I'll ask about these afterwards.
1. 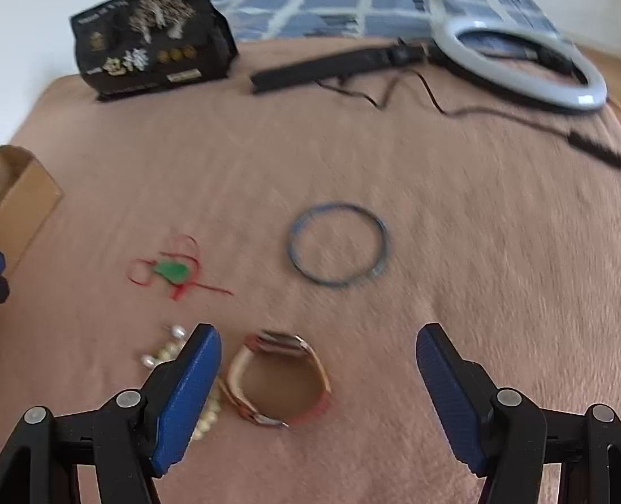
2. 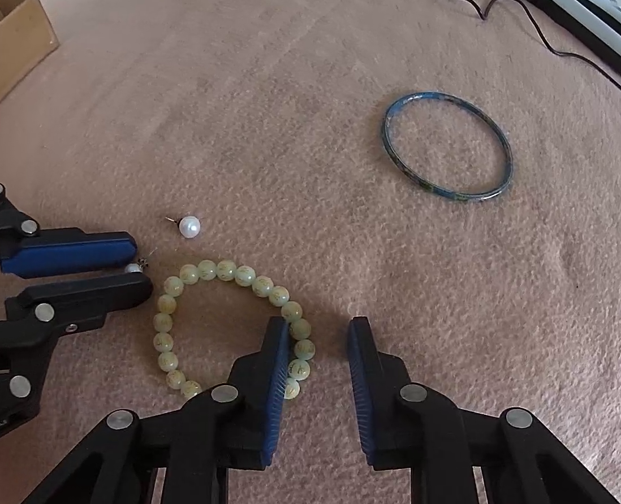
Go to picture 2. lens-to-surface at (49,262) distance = 10cm.
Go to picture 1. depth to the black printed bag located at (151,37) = 35cm.
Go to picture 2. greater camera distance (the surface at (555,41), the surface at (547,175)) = The surface at (555,41).
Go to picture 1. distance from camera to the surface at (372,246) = 24cm.
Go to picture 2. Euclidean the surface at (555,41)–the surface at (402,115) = 22cm.
